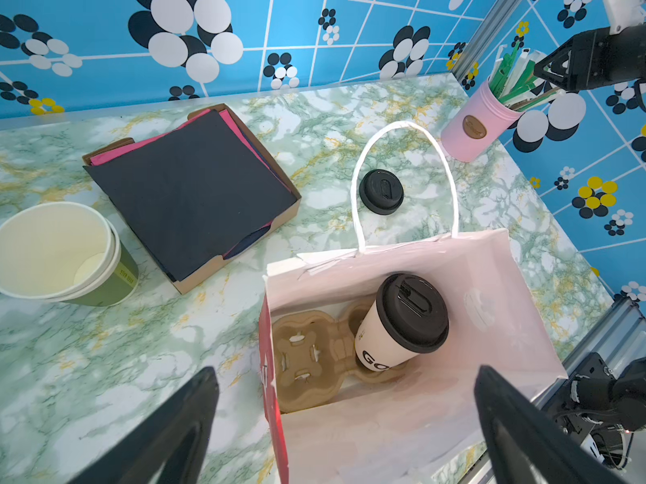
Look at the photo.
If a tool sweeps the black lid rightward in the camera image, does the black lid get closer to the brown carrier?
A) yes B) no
B
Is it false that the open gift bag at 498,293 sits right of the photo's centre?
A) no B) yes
A
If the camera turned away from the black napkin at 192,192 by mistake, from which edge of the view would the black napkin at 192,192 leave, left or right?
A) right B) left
B
